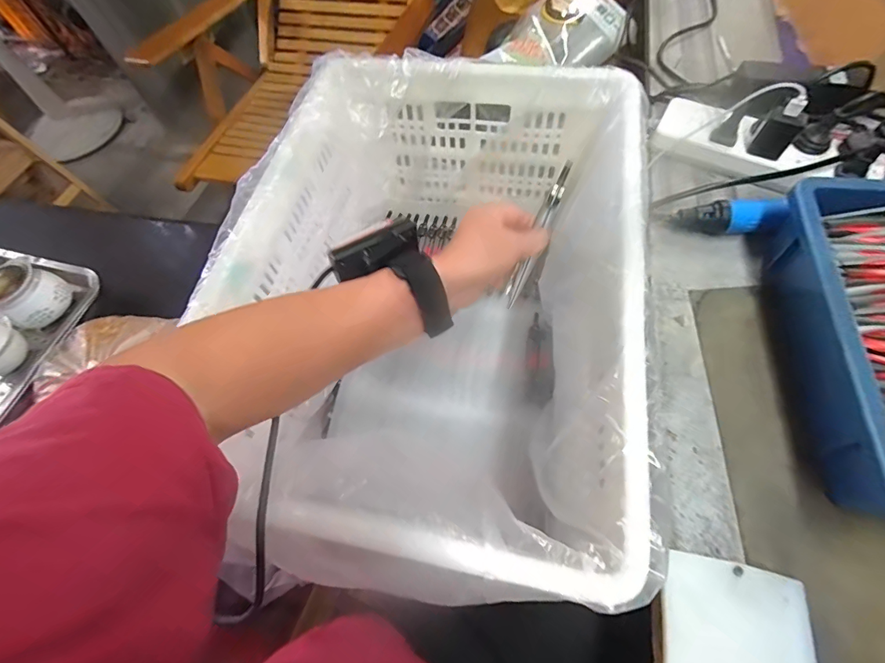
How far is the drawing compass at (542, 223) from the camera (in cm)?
36.9
